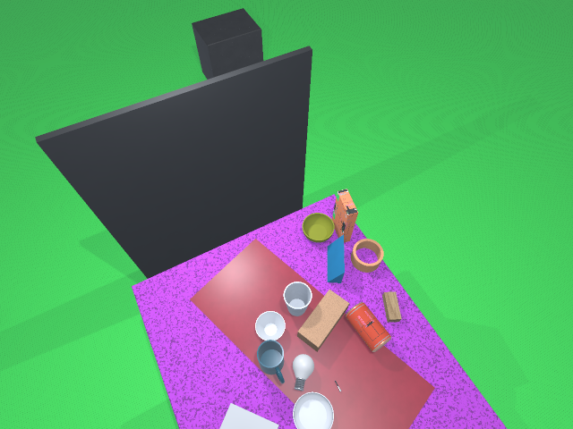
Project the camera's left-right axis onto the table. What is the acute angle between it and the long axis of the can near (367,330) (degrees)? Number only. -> 56
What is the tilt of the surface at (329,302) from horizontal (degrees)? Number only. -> 0
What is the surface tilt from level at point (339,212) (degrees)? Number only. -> 90
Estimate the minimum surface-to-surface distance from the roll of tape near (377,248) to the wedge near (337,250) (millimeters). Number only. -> 32
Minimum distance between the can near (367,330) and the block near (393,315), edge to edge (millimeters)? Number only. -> 32
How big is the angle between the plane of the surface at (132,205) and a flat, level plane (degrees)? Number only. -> 90
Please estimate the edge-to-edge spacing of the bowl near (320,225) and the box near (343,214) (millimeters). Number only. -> 9
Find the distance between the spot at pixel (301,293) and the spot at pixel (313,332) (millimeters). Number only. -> 119
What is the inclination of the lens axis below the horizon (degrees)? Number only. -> 58
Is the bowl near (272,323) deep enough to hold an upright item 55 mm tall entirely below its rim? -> No.
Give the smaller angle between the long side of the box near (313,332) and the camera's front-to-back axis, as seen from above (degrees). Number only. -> 38
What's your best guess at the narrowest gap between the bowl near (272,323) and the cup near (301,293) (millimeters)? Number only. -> 27
